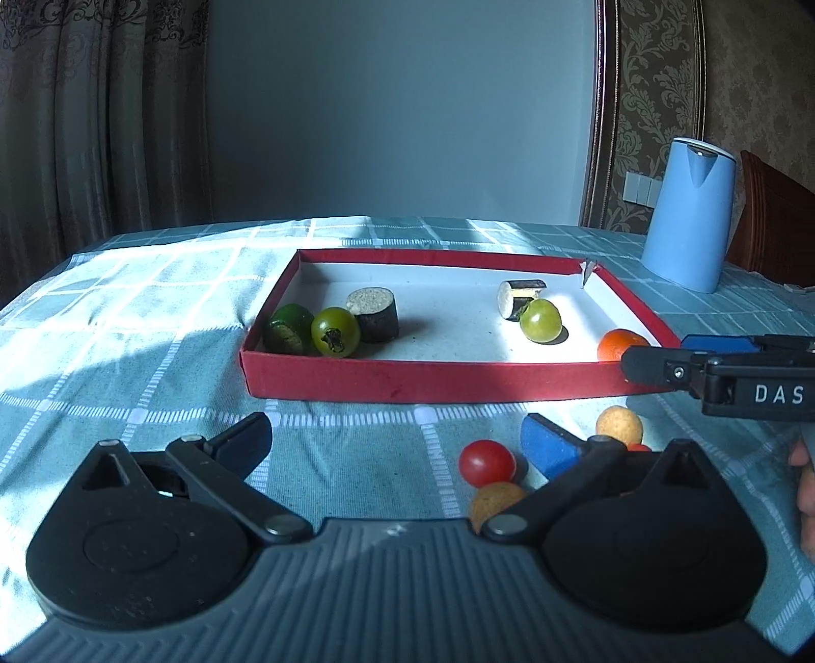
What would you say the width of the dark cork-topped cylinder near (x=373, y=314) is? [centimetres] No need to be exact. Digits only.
3
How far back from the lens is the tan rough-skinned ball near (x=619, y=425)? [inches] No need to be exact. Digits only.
7
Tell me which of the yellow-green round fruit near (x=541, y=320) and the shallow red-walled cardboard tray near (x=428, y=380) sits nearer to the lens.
shallow red-walled cardboard tray
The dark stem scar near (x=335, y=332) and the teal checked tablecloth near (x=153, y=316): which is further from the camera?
teal checked tablecloth
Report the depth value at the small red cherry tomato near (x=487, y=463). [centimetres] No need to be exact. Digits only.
16
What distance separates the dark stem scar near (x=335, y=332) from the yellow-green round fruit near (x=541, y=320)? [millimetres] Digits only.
157
